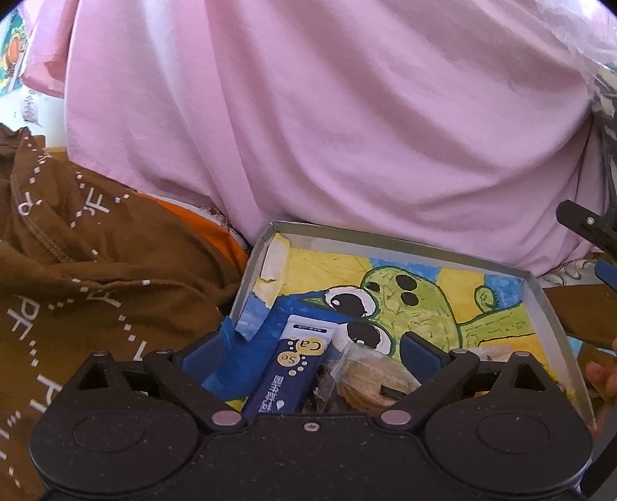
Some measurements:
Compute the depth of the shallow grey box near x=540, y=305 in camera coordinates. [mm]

About 280 millimetres

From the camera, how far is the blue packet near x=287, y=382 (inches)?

About 7.3 inches

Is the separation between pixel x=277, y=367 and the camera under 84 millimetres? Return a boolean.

False

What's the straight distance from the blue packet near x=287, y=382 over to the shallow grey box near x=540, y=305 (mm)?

About 324 millimetres

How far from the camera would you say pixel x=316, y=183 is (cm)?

About 28.7 centimetres

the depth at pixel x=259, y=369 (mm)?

About 205 millimetres

